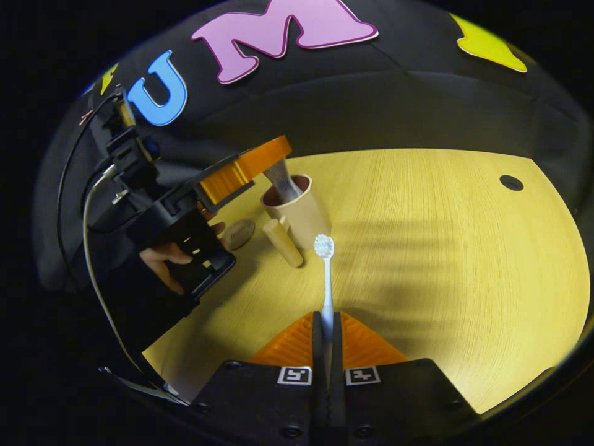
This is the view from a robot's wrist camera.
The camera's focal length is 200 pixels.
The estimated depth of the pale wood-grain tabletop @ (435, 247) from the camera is 20.9 cm.
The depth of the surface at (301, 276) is 26.9 cm.
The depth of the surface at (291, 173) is 51.7 cm.
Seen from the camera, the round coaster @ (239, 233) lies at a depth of 41.2 cm.
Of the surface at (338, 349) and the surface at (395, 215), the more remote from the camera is the surface at (395, 215).
